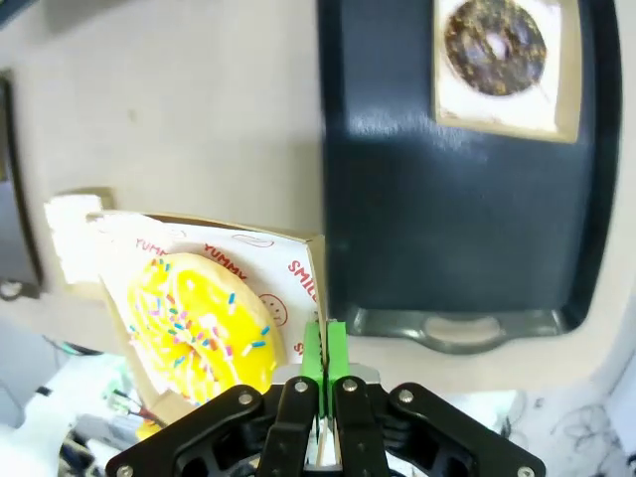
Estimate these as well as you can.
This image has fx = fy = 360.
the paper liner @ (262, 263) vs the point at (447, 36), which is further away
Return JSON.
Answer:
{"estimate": "point at (447, 36)"}
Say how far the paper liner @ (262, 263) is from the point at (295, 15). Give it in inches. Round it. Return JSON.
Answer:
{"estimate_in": 10}
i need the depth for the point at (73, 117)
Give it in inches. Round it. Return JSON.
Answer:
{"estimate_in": 14}
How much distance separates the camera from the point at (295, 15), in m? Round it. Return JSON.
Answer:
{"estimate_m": 0.28}
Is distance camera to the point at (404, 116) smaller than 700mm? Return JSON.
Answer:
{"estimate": true}
